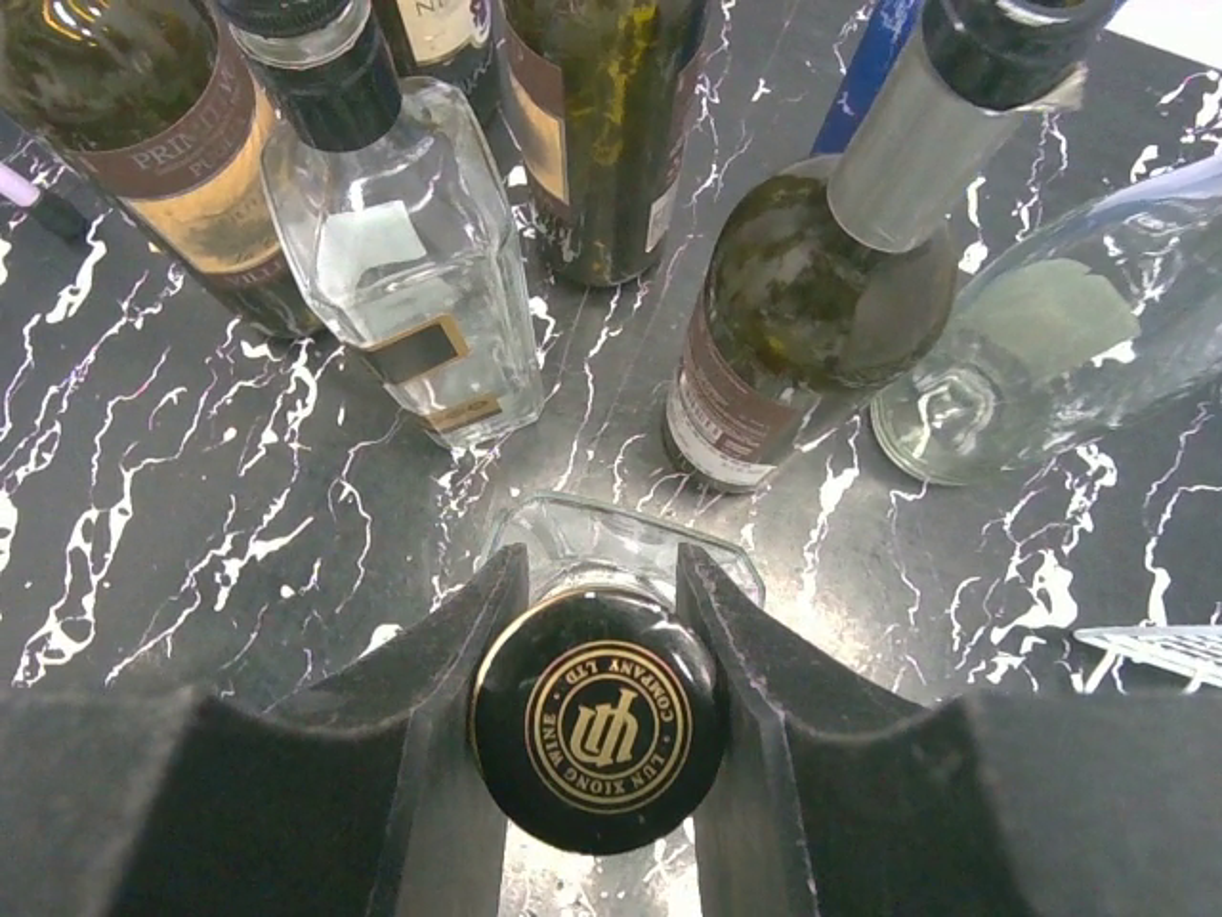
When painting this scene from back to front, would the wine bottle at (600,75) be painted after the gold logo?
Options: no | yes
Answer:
no
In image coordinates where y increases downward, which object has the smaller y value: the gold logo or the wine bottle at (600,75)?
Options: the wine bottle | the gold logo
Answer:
the wine bottle
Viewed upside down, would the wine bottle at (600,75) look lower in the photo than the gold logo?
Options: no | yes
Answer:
yes
